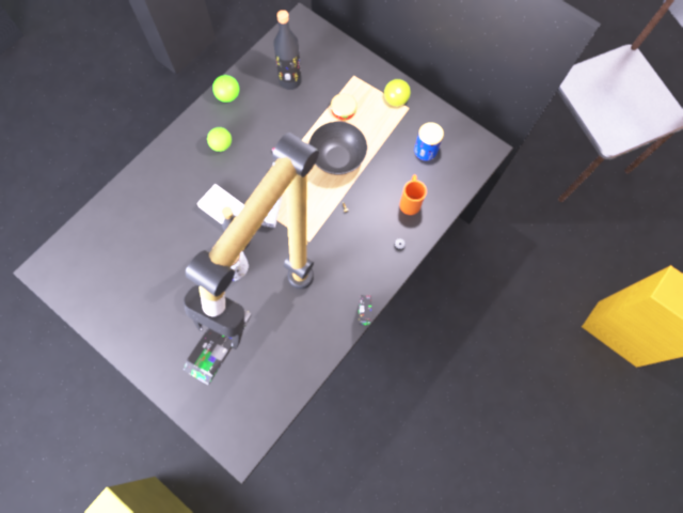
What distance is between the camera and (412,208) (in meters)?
1.643

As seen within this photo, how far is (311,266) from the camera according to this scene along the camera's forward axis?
4.905 feet

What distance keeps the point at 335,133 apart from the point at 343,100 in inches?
4.66

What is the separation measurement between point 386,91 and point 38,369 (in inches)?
72.51

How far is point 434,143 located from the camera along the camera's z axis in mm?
1646

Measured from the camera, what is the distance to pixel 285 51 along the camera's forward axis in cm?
164.3

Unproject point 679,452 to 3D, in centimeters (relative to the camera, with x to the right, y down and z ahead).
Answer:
(140.0, 81.2, 224.3)

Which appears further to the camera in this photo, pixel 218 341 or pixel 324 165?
pixel 324 165

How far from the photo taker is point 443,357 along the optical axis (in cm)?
235.0

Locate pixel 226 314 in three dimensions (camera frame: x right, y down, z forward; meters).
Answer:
(-0.225, 0.114, 1.060)

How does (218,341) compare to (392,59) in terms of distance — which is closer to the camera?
(218,341)

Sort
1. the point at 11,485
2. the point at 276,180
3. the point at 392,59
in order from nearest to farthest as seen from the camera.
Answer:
the point at 276,180 → the point at 392,59 → the point at 11,485

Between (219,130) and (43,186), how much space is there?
1359mm

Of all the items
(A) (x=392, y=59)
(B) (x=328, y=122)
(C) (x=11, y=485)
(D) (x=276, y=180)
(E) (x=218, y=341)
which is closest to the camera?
(D) (x=276, y=180)

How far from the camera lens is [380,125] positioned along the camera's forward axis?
5.847ft

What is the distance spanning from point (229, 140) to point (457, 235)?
4.071 ft

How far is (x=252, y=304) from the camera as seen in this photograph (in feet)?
5.211

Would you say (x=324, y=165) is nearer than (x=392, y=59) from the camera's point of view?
Yes

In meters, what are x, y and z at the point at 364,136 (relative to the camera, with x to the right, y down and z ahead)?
(0.072, -0.375, 1.691)

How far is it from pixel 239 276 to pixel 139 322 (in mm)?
316

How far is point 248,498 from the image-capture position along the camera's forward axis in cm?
216.0

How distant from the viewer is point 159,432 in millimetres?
2233

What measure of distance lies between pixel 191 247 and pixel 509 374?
1468 mm
